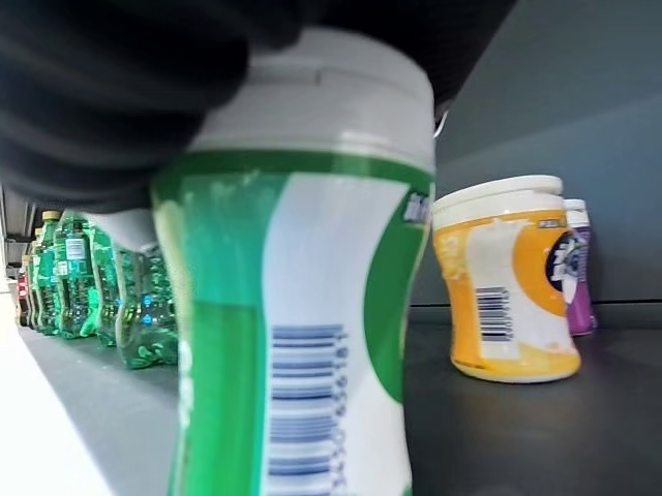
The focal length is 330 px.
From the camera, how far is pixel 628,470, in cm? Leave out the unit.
6
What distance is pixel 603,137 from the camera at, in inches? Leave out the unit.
8
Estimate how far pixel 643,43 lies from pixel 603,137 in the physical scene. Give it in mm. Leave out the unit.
59
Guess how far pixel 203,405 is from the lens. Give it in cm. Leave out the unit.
5
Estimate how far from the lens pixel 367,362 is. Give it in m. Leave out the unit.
0.05
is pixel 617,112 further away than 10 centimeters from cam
Yes.
